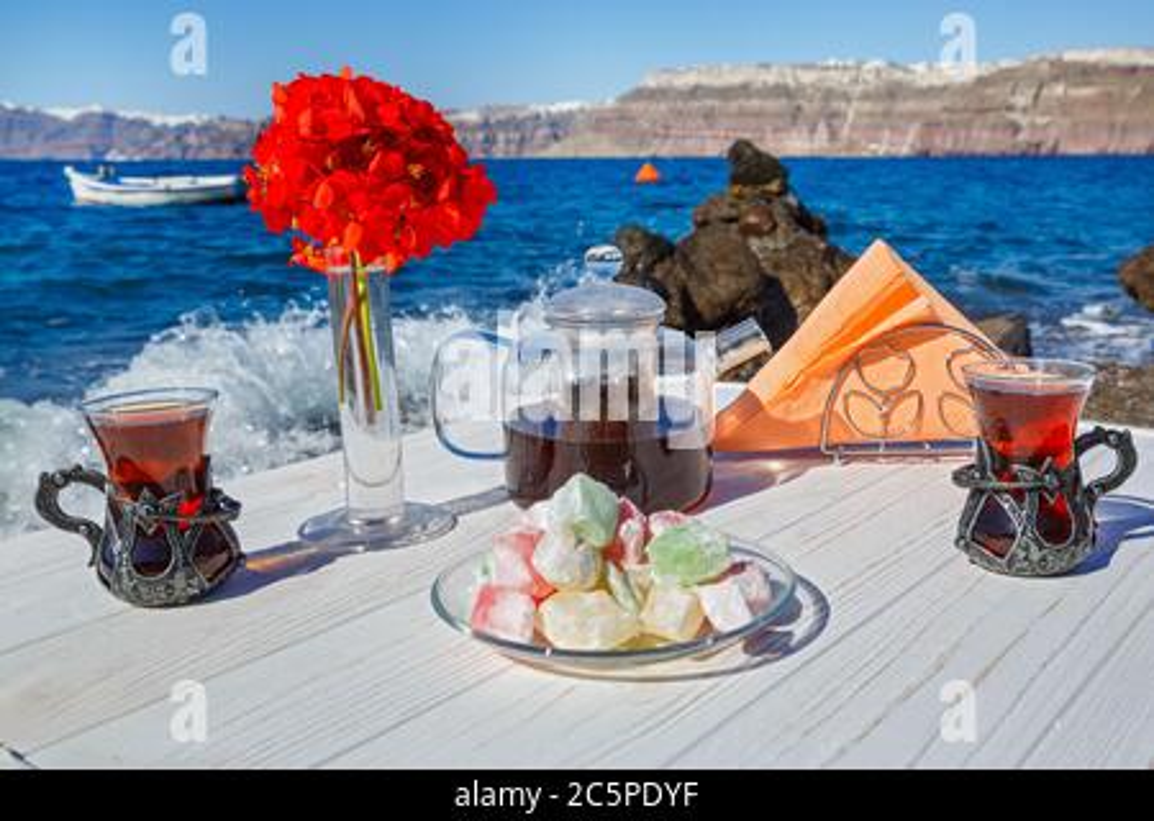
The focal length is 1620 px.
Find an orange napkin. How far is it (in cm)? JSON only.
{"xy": [862, 368], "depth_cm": 97.1}
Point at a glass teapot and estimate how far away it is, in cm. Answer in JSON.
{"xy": [591, 396], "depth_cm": 84.0}
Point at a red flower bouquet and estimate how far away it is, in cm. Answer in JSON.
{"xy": [352, 234], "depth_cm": 76.3}
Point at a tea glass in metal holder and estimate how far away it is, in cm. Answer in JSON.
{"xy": [152, 499], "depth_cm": 74.7}
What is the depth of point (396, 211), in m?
0.772
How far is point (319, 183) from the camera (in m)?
0.756
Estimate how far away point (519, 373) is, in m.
0.878
